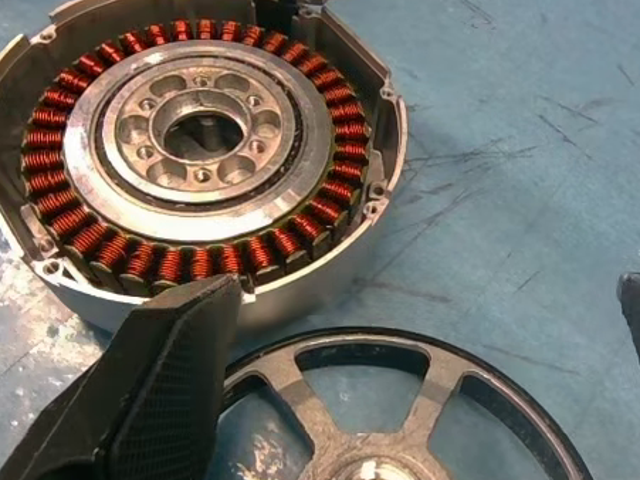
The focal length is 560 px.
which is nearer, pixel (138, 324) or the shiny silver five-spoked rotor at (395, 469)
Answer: pixel (138, 324)
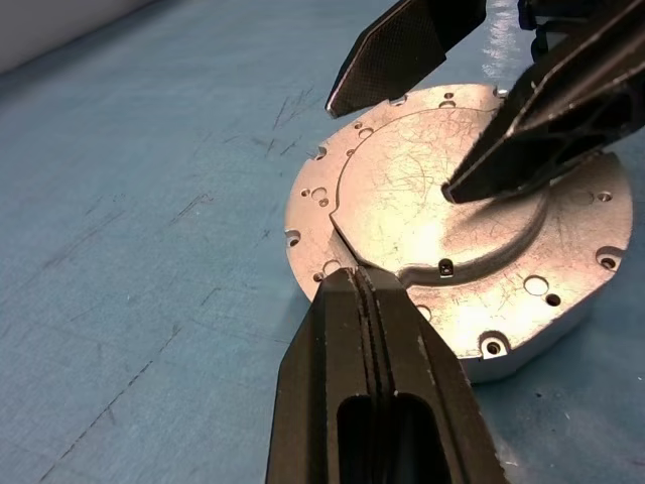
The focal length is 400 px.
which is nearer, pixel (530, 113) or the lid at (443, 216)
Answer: pixel (530, 113)
